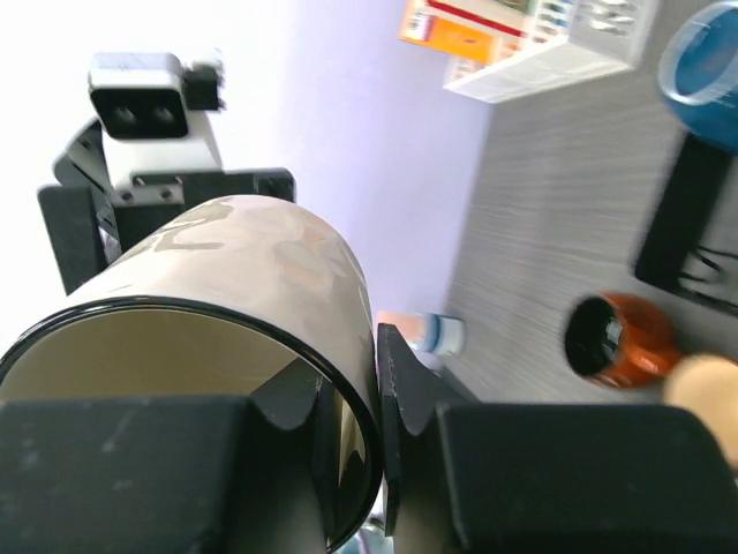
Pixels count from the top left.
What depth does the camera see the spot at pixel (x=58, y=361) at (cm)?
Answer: 10.1cm
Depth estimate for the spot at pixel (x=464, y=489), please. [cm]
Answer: 3.2cm
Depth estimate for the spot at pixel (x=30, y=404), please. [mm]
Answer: 34mm
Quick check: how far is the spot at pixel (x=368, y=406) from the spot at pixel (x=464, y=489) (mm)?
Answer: 65mm
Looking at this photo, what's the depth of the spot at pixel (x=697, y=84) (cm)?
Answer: 22.4cm
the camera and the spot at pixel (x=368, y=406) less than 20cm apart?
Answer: Yes
